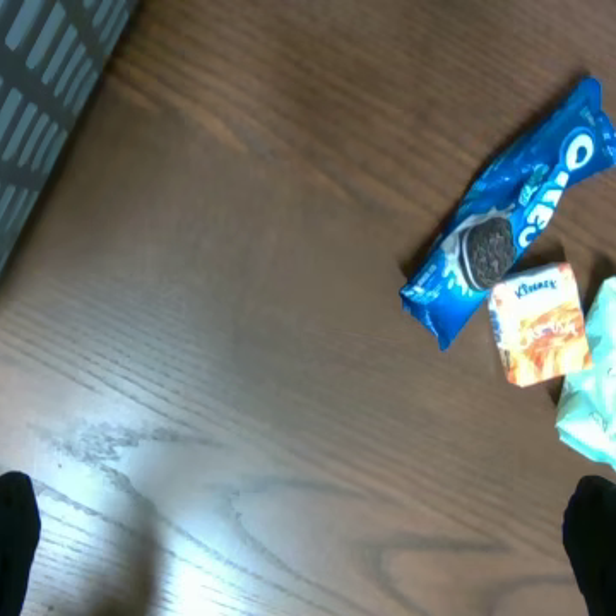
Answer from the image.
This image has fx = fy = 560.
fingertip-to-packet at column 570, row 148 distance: 0.324 metres.
